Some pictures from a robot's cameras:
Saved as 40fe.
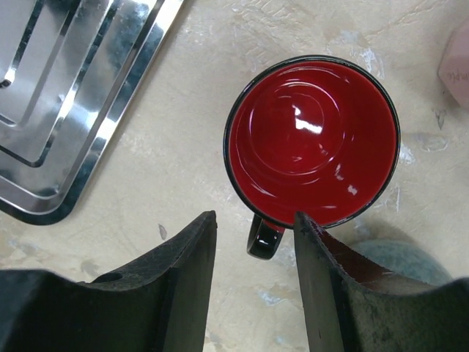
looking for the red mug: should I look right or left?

right

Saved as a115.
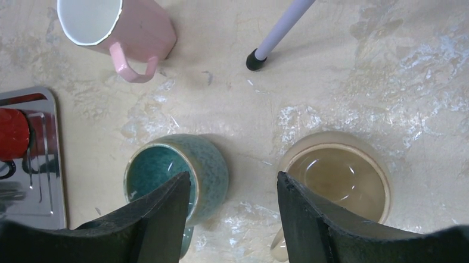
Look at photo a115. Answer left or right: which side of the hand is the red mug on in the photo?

left

